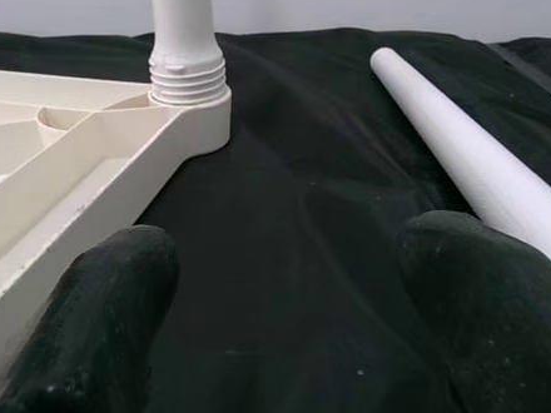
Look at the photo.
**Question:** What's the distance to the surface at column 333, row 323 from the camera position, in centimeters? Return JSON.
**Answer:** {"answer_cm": 19.8}

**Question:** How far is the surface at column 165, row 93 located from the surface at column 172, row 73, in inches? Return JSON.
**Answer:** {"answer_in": 0.5}

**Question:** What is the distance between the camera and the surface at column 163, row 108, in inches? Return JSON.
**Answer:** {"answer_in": 11.8}

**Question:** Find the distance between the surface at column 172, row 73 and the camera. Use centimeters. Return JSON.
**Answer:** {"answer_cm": 30.1}

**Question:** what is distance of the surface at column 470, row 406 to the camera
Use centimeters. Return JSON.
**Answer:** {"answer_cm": 7.7}

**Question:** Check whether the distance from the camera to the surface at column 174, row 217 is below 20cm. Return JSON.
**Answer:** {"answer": false}

